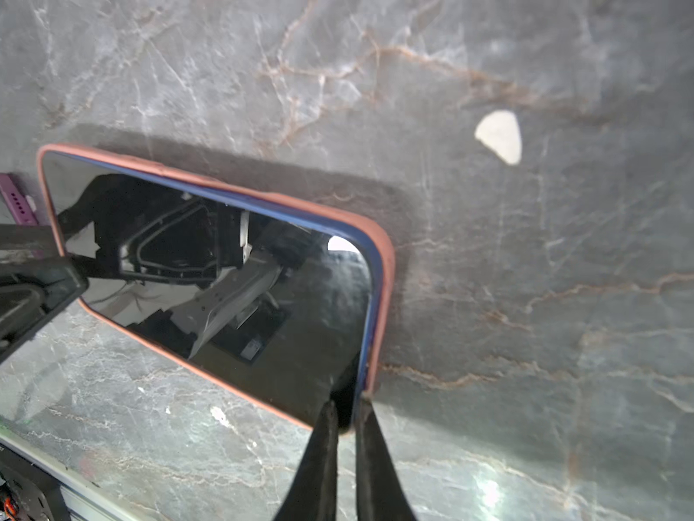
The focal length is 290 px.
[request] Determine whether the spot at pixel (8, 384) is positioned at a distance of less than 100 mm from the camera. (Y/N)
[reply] N
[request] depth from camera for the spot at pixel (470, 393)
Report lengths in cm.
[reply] about 9.2 cm
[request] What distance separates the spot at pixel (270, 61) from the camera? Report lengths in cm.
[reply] about 8.5 cm
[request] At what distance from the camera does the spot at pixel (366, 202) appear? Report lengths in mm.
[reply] about 86 mm
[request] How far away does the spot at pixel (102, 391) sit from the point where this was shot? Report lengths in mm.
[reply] about 183 mm
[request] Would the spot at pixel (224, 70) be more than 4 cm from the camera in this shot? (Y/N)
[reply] Y
